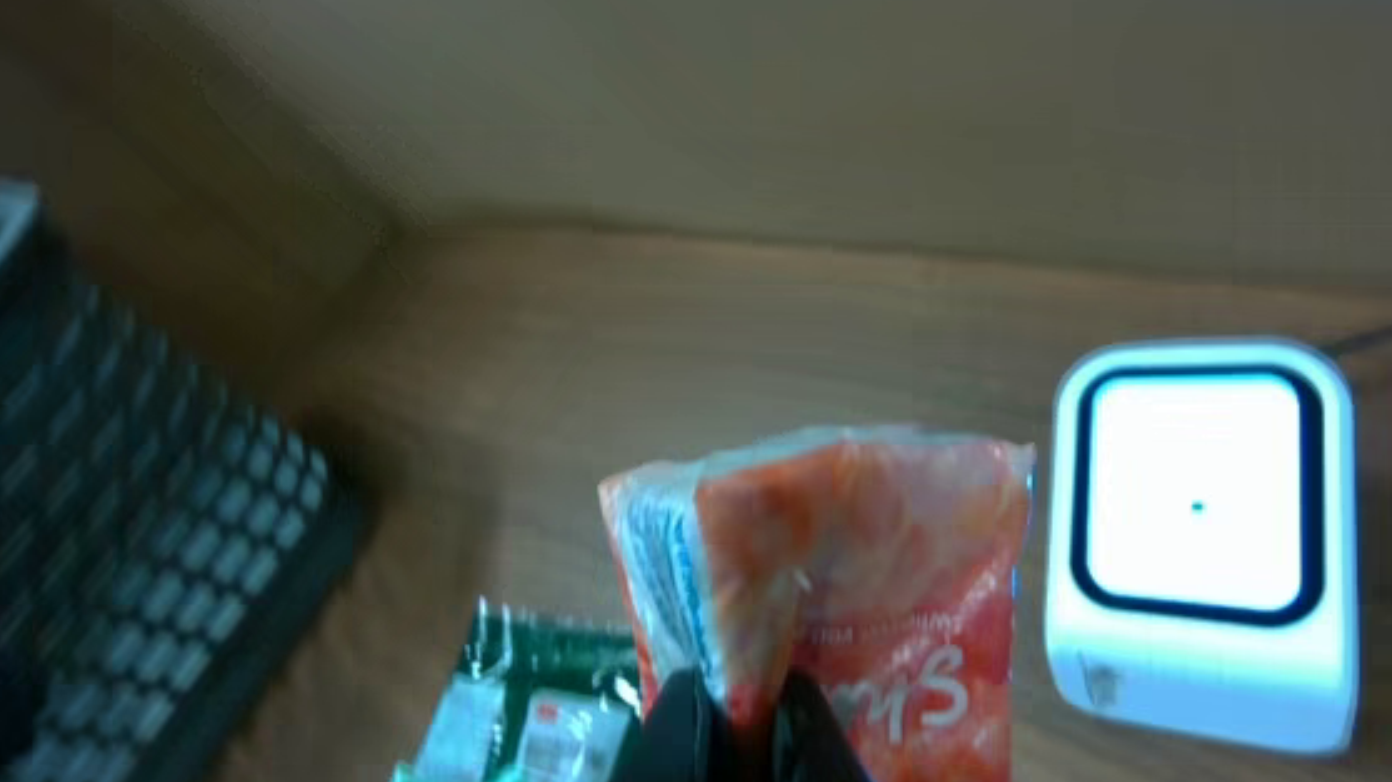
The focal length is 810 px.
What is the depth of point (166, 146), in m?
0.700
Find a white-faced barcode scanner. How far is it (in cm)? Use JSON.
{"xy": [1205, 505], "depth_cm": 26.2}
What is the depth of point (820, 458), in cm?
10.2
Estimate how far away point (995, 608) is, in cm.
11.4
